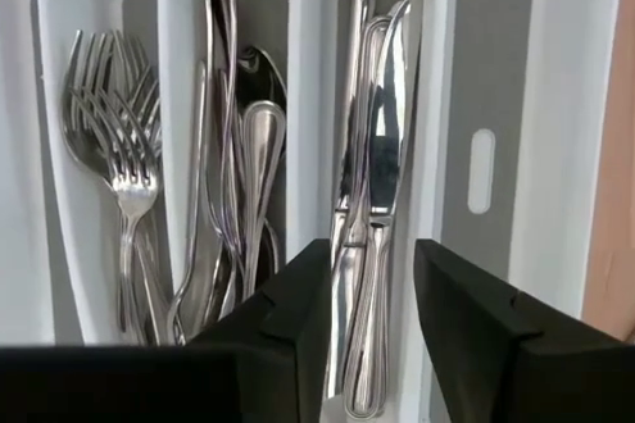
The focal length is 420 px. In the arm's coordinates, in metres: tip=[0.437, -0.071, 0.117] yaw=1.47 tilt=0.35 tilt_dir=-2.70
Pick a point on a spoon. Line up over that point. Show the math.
Spoon: pixel (264, 119)
Where the gripper would land: (391, 216)
Offset right in the image ≈ -0.060 m
Offset up in the image ≈ 0.047 m
Image right, in the arm's axes = (cos(yaw), sin(yaw)) = (cos(1.47), sin(1.47)) = (0.101, 0.995)
Image up, in the arm's axes = (-sin(yaw), cos(yaw)) = (-0.995, 0.101)
Move = offset right * image right + offset up * image up = -0.060 * (0.101, 0.995) + 0.047 * (-0.995, 0.101) = (-0.053, -0.055) m
Goal = tip + move = (0.437, -0.071) + (-0.053, -0.055) = (0.384, -0.126) m
Length of the move = sqrt((-0.053)^2 + (-0.055)^2) = 0.076 m
Lined up to begin with (within 0.02 m)? 0.076 >= 0.02, so no
